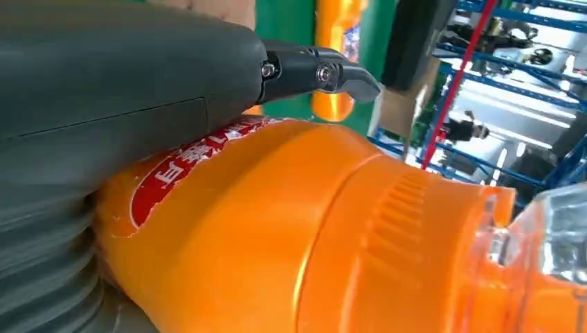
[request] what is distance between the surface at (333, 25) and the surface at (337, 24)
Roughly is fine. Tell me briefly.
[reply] About 0.01 meters.
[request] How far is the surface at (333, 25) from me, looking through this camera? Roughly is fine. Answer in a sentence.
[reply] I'd say 0.39 meters.
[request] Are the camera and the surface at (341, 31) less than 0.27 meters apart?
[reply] nope
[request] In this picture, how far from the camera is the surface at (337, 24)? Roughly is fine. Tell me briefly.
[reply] Somewhere near 0.40 meters.
